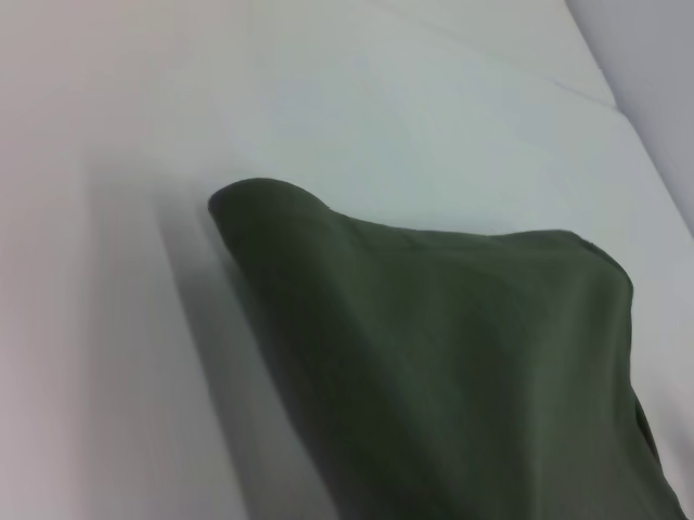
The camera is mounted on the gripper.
Q1. Compute the norm of the vector from the spot at pixel (59, 382) to the spot at pixel (604, 120). Measure in m.
A1. 0.687 m

Q2. the depth at the spot at pixel (620, 77)? Measure in m.
A2. 0.819 m

Q3. How distant is the spot at pixel (311, 104) from the spot at pixel (671, 151)? Measure in m.
A3. 0.595 m

Q4. How far do you reckon the spot at pixel (143, 326) is from the spot at pixel (240, 155)? Measure in m.
A4. 0.103 m

Q5. camera-to-spot at pixel (671, 151) minus camera-to-spot at pixel (240, 155)? Measure in m.
A5. 0.491 m

Q6. Estimate the camera's range to the spot at pixel (311, 104). Measure in m.
A6. 0.350 m

Q7. Is it the spot at pixel (604, 120) or the spot at pixel (143, 326) that's closer to the camera?
A7. the spot at pixel (143, 326)

